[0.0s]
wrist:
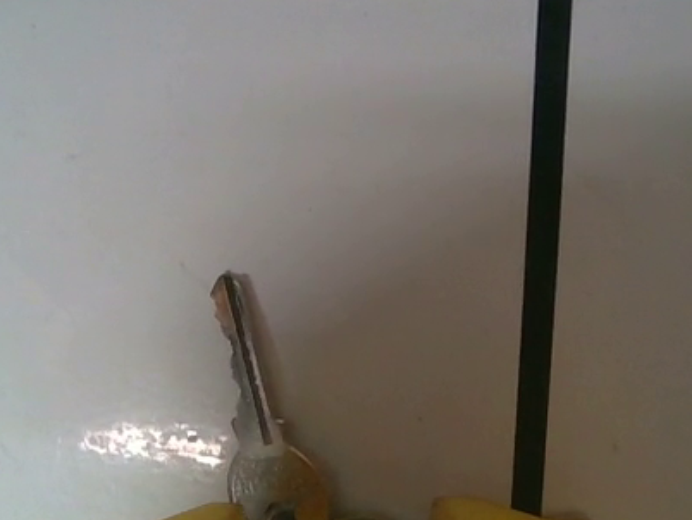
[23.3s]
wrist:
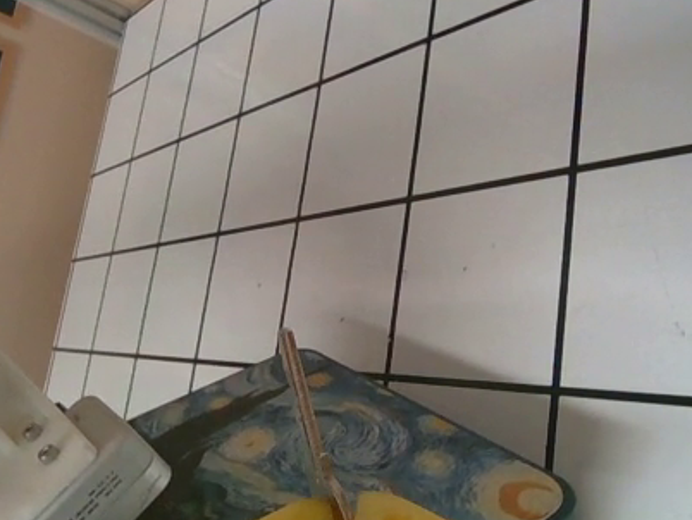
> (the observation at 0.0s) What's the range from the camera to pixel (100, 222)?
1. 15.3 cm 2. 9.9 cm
2. 9.9 cm
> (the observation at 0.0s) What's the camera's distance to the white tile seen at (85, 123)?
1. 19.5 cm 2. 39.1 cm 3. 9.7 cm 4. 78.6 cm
3. 9.7 cm
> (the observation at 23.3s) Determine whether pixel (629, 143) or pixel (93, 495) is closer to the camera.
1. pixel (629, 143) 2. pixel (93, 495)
2. pixel (93, 495)
